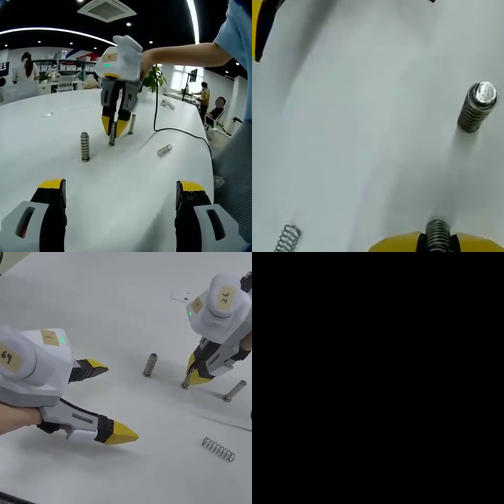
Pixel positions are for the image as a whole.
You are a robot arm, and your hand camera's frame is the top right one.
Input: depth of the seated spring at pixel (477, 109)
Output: Roughly 95 millimeters from the viewpoint.
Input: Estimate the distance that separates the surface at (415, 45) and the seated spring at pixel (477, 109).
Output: I get 99 millimeters.
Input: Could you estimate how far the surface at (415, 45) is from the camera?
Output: I'd say 172 millimeters.
